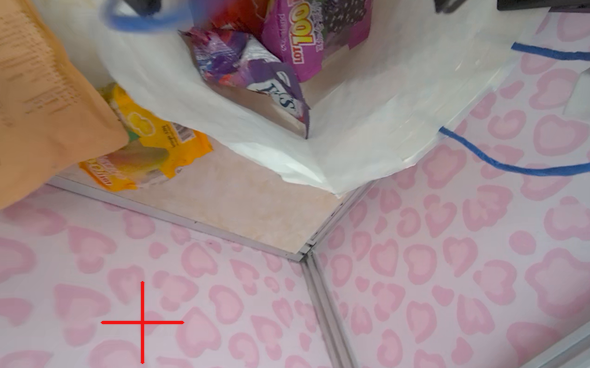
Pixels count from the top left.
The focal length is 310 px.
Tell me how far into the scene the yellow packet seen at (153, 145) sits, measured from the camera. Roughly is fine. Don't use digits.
Forty-three centimetres
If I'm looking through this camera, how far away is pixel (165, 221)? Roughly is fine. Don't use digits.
Sixty-one centimetres
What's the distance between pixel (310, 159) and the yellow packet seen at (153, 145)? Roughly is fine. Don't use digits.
Twenty-four centimetres
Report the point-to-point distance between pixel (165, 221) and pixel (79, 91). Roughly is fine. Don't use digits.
Twenty-nine centimetres
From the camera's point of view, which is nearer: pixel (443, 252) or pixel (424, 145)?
Pixel (424, 145)
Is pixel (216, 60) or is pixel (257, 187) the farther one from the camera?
Pixel (257, 187)
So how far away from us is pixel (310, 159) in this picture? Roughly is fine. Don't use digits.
Thirty-one centimetres
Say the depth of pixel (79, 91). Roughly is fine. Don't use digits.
Thirty-six centimetres
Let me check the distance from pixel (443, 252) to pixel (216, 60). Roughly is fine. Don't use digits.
Forty-nine centimetres
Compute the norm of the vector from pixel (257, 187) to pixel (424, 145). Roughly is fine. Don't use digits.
Thirty-seven centimetres
